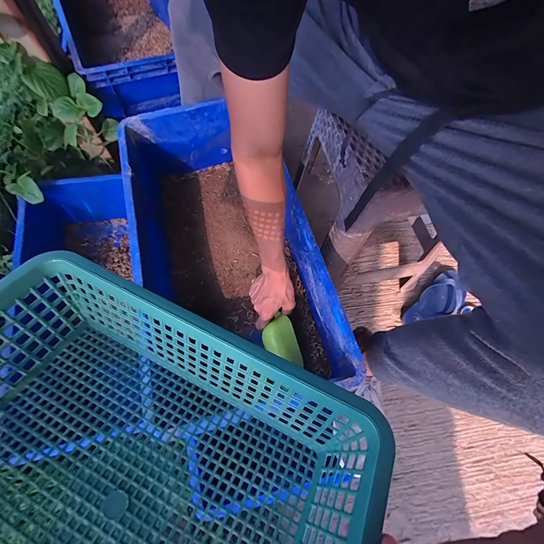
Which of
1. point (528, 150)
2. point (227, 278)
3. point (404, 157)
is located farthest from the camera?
point (227, 278)

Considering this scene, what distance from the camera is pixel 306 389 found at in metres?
0.190

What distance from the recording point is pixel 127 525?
18.6cm

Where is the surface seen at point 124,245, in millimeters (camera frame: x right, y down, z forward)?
(-474, -85, 902)

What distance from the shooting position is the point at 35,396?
0.226 metres

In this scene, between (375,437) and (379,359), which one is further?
(379,359)

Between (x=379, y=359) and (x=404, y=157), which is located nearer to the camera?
(x=404, y=157)

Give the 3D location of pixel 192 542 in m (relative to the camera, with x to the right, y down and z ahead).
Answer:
(-0.053, 0.178, 0.186)

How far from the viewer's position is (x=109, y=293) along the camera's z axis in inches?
8.73

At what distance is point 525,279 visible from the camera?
22.8 centimetres

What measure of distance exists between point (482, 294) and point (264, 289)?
1.193 ft

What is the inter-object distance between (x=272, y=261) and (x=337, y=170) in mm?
213

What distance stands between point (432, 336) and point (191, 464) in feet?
0.959

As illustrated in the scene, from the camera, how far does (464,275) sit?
30.3 centimetres

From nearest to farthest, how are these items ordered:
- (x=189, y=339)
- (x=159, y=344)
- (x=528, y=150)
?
(x=189, y=339) < (x=159, y=344) < (x=528, y=150)

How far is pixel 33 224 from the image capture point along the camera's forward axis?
0.742 m

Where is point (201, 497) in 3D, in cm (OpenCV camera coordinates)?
(-5.0, 16.0, 20.0)

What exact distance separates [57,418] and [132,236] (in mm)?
352

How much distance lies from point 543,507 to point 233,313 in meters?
0.553

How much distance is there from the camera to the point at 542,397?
217mm

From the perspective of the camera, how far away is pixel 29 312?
8.61 inches

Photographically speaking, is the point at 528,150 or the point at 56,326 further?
the point at 528,150

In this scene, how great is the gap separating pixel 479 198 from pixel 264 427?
30.0cm
